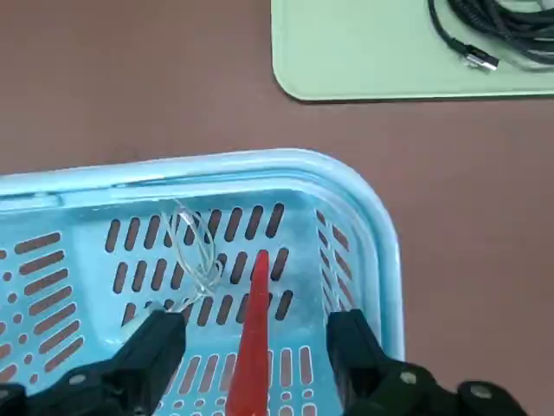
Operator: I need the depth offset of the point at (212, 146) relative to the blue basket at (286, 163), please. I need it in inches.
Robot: The point at (212, 146) is 6.9 inches farther back.
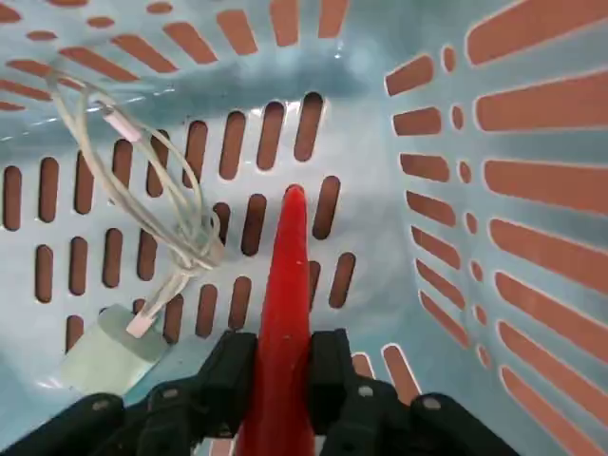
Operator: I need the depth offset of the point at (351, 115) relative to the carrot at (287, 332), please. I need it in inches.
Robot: The point at (351, 115) is 2.8 inches farther back.
